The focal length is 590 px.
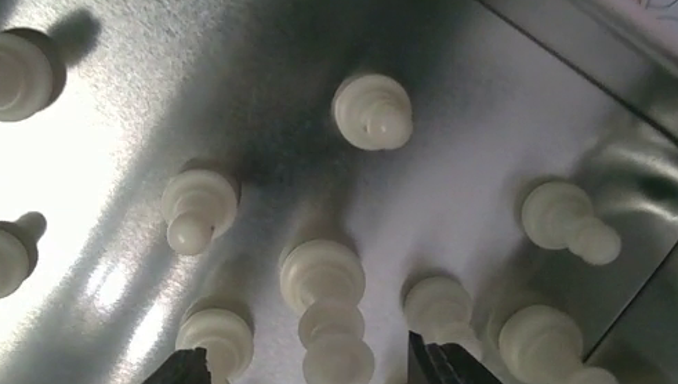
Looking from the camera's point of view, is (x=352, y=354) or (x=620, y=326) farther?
(x=620, y=326)

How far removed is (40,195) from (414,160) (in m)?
0.08

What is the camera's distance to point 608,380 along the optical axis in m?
0.13

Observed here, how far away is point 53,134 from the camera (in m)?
0.12

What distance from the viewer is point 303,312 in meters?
0.13

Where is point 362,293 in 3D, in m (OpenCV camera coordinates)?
(0.005, 0.023, 0.137)

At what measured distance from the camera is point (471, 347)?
145 mm

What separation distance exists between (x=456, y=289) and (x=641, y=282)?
0.05 meters

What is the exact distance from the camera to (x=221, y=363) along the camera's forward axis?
0.425 feet

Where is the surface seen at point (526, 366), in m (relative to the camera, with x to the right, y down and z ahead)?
(0.044, 0.041, 0.142)

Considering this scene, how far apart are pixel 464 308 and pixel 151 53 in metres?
0.09

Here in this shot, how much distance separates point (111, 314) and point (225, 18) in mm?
73

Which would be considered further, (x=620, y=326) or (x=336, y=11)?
(x=620, y=326)

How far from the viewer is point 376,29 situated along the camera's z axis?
0.411ft

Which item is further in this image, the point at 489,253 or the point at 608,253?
the point at 489,253

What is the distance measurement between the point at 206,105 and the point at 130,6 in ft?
0.08

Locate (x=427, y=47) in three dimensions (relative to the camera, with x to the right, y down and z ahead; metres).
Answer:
(0.019, -0.031, 0.127)

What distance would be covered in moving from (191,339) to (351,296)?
0.122ft

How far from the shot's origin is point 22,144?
0.12 m

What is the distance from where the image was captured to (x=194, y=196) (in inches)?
4.87

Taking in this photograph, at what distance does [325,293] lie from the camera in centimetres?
13.0
